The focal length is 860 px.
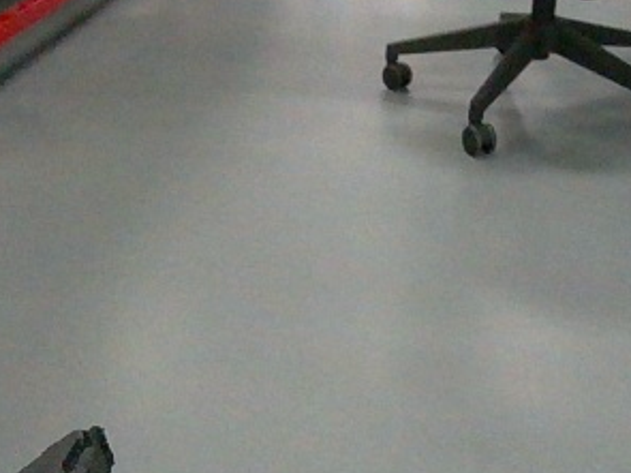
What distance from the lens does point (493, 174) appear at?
1.481 metres

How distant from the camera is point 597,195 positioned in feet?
4.589

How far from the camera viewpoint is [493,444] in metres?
0.906

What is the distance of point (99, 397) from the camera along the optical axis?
996 mm

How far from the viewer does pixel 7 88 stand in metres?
1.908
